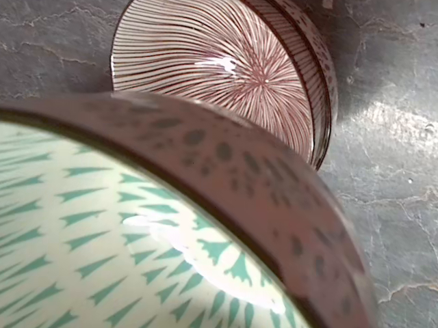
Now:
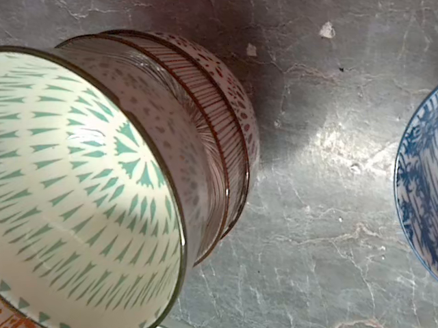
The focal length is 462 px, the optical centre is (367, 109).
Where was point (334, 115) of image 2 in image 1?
[411, 72]
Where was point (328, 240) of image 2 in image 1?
[396, 201]
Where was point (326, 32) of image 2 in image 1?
out of view
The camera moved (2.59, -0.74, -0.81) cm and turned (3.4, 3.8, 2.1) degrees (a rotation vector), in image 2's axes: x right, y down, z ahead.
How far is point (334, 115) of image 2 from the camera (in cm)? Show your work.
In image 1: (411, 72)
Lens distortion: small
Without the rotation = (411, 72) rotated by (-3.4, -3.8, -2.1) degrees = (379, 99)
Parallax in x = 379 - 334 = 45 px
Pixels from centre = 379 - 367 = 12 px
Depth = (focal length * move right - pixels from centre * move ahead) / parallax = (462 * 2.59 - 12 * (-0.81)) / 45 = (1196.58 - (-9.72)) / 45 = 1206.3 / 45 = 26.8 cm
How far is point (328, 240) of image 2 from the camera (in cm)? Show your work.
In image 1: (396, 201)
Lens distortion: small, but non-square pixels can throw off triangulation
Depth ~ 29.2 cm
